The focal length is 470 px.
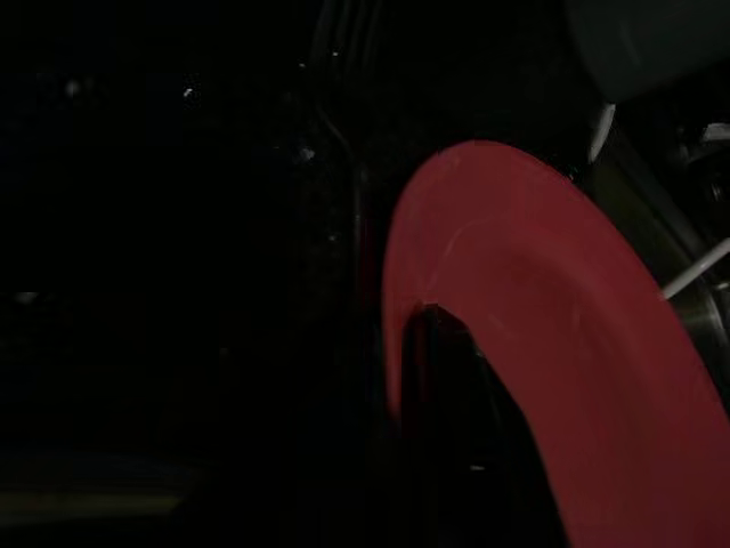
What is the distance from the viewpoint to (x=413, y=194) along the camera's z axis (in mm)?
124

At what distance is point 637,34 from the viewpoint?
34.4 cm

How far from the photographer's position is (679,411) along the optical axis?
19.4 cm

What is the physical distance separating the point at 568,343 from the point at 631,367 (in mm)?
35

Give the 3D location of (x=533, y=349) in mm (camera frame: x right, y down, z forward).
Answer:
(61, 30, 170)

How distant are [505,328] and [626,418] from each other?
71 millimetres

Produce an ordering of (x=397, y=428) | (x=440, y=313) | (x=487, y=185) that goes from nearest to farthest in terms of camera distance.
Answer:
(x=397, y=428) → (x=440, y=313) → (x=487, y=185)

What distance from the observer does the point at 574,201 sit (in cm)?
19.4

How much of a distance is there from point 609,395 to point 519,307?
0.056m

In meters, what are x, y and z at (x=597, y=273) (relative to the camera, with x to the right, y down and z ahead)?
(0.102, 0.002, 0.204)

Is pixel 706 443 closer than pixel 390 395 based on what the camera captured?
No

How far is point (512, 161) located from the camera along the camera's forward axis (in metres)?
0.171

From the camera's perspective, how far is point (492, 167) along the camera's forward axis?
0.537 ft

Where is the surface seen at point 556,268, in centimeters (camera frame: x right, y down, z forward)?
(7.9, 0.0, 19.3)

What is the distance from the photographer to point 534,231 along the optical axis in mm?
187

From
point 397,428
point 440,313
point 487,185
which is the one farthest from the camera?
point 487,185

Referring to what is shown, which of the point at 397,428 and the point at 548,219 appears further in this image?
the point at 548,219

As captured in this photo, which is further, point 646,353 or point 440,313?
point 646,353

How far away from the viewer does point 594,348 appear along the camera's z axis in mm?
194

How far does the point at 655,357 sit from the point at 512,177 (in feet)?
0.354

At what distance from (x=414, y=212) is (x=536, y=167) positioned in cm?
8.4

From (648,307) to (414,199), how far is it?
0.152 meters

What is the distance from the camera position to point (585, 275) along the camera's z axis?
201 millimetres
